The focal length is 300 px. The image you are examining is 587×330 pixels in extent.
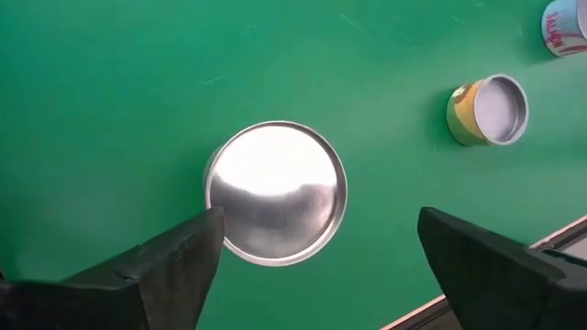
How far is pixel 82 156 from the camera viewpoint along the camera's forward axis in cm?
19.5

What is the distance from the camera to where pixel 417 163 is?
279 mm

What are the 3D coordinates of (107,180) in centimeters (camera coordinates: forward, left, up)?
(20.0, 12.8, -0.8)

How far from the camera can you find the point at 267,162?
135 mm

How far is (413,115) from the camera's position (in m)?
0.27

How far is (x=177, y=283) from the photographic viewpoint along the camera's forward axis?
0.239 feet

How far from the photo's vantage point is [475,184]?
0.996ft

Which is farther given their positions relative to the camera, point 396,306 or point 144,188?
point 396,306

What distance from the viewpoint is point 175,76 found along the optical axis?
0.688 ft

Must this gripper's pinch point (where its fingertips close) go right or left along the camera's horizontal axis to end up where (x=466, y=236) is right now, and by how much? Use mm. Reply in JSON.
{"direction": "right", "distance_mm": 37}

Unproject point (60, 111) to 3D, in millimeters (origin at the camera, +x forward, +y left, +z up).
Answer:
(189, 151, 36)

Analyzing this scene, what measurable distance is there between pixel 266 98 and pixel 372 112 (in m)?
0.10

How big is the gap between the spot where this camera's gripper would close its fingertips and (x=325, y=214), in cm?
3.5

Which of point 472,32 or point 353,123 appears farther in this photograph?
point 472,32

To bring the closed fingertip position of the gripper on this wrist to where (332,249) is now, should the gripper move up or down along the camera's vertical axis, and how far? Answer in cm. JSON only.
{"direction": "down", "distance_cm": 5.2}

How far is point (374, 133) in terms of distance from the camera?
0.860 feet

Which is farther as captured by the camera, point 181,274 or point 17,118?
point 17,118

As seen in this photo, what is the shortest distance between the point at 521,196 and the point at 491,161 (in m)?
0.06

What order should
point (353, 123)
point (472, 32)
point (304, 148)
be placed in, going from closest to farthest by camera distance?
point (304, 148) < point (353, 123) < point (472, 32)

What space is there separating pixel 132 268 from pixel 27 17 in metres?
0.21

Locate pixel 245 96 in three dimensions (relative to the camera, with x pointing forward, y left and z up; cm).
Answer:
(22.6, 3.8, 5.4)

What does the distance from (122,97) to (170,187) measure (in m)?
0.07

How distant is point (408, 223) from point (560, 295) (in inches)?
9.13

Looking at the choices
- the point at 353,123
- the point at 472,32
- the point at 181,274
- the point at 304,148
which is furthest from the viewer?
the point at 472,32

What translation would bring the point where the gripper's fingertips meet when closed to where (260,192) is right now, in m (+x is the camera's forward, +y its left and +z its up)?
(0.025, 0.026, 0.008)

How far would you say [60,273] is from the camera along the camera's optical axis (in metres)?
0.19

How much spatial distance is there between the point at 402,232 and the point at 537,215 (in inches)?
7.31
